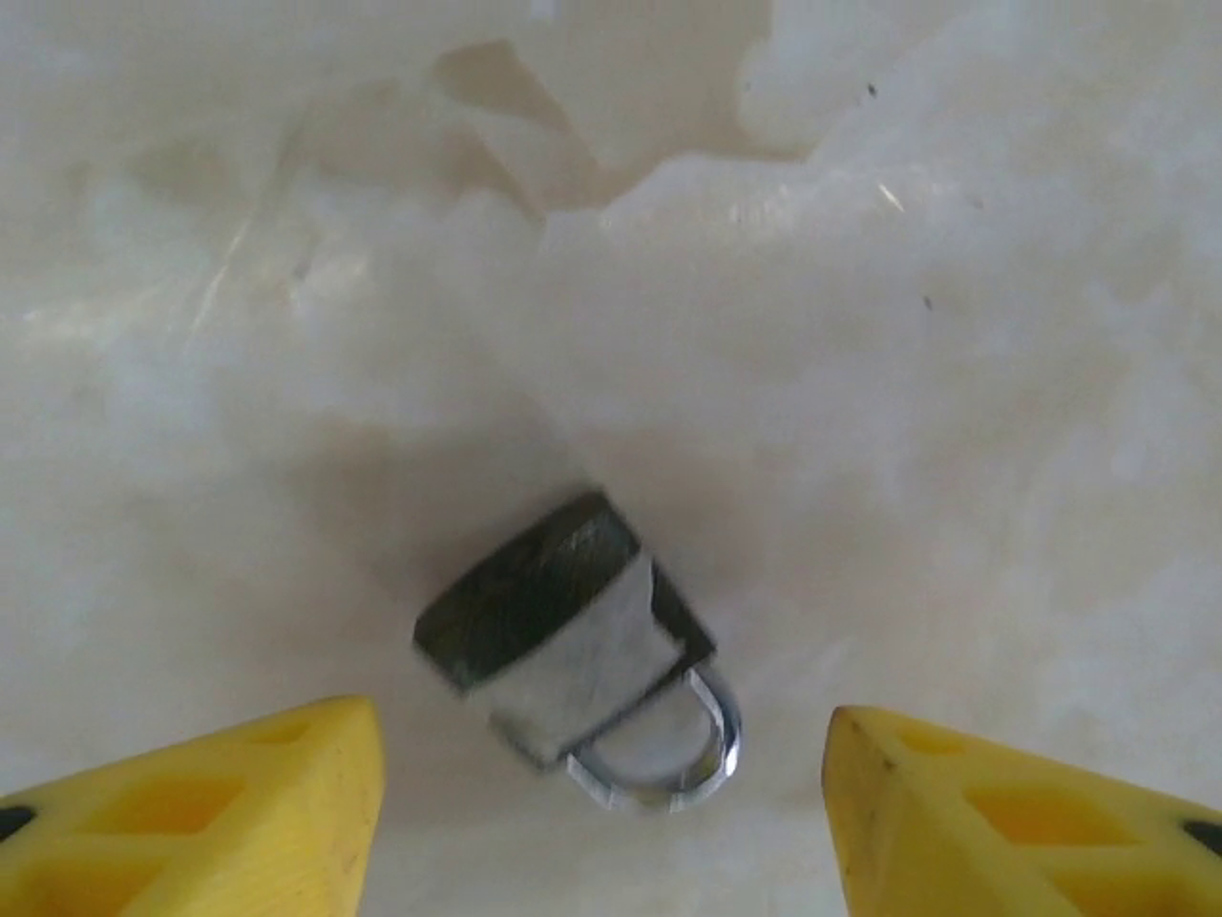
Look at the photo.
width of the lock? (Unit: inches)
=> 1.3 in
